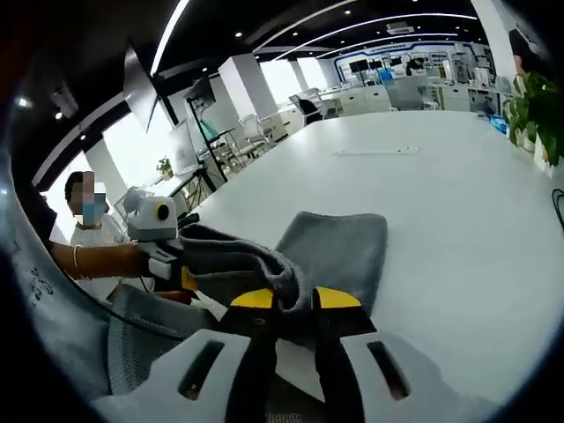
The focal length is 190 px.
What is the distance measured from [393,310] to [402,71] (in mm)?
3495

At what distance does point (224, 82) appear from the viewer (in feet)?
12.71

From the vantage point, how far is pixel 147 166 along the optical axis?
3.40 meters

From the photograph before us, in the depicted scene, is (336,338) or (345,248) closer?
(336,338)

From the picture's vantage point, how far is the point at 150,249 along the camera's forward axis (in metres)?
0.19

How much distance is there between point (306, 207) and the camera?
16.69 inches

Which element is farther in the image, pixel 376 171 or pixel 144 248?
pixel 376 171

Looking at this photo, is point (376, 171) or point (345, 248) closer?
point (345, 248)

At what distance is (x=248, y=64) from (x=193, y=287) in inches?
200.32

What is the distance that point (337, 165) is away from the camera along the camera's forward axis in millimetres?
537

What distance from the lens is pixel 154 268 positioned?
17.4 cm

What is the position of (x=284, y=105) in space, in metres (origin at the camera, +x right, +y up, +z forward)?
(-0.211, 2.954, 4.886)

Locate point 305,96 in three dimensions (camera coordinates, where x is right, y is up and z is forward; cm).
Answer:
(22.0, 173.9, 258.3)

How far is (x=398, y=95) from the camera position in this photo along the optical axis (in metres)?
1.73

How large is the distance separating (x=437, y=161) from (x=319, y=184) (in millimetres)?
332

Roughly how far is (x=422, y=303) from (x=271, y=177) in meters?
0.58

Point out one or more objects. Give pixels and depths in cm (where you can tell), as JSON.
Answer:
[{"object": "thin white strip", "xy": [374, 152], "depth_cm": 52.5}, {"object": "towel", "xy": [340, 248], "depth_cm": 27.4}, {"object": "table", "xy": [458, 220]}]

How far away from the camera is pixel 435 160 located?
1.207 feet
